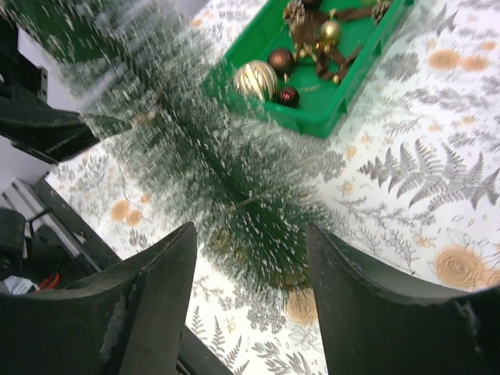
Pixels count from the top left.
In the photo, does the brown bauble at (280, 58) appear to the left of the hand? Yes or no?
no
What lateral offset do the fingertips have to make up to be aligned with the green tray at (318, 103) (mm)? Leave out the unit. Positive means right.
108
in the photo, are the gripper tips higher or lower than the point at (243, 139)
lower
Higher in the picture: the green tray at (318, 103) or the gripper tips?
the green tray at (318, 103)
